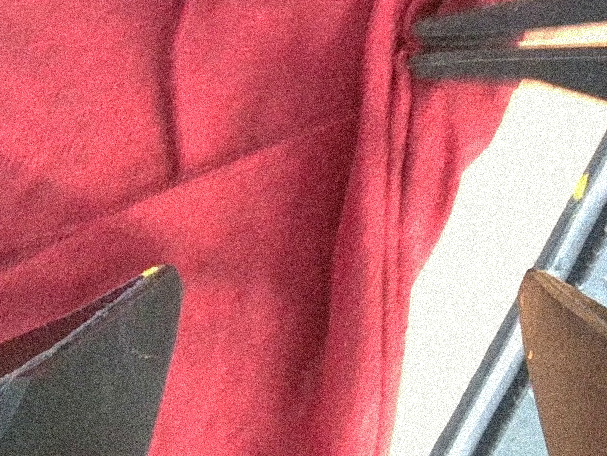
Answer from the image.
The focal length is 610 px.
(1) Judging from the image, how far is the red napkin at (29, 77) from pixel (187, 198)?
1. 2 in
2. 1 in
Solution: 1.
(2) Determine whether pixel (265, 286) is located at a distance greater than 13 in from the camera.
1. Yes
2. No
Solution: 2.
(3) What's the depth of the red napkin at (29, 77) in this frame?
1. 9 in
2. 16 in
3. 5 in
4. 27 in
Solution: 3.
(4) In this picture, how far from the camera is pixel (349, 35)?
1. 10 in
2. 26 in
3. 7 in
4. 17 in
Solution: 3.
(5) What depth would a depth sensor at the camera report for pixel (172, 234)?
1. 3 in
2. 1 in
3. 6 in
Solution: 3.
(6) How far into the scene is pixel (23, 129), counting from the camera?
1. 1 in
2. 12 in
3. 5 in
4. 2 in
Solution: 3.
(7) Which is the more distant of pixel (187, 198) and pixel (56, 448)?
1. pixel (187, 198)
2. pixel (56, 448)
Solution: 1.
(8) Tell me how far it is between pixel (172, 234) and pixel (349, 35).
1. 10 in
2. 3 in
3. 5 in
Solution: 2.
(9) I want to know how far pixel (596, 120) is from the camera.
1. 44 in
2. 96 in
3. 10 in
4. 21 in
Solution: 3.
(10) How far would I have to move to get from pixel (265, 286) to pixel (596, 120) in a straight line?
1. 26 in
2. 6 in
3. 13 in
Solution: 2.
